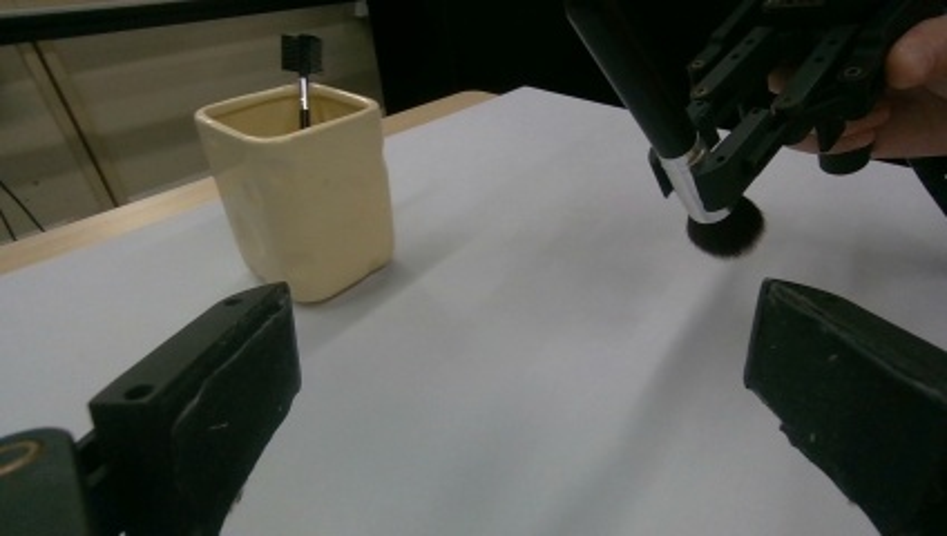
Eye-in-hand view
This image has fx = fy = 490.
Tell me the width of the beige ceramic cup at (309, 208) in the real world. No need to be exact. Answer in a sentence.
The width of the beige ceramic cup at (309, 208) is 10 centimetres.
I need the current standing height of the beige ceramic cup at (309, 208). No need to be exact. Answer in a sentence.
In this pose, the height of the beige ceramic cup at (309, 208) is 11 centimetres.
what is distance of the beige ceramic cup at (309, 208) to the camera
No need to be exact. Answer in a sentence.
From the lens, the beige ceramic cup at (309, 208) is about 26 centimetres away.
